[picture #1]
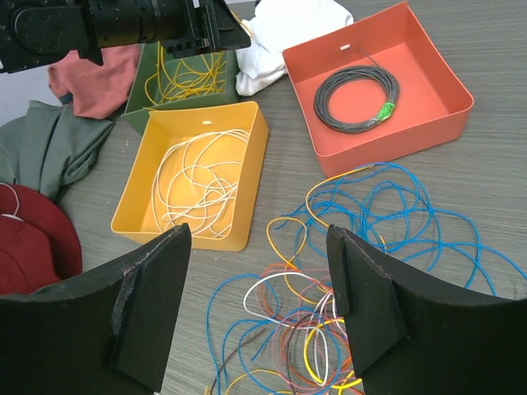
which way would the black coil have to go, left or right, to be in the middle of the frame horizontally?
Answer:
Left.
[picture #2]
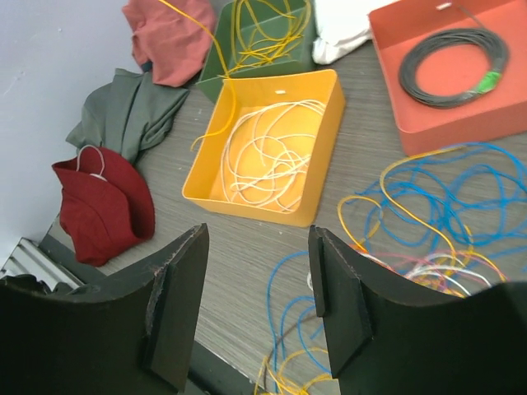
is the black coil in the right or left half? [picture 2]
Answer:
Right.
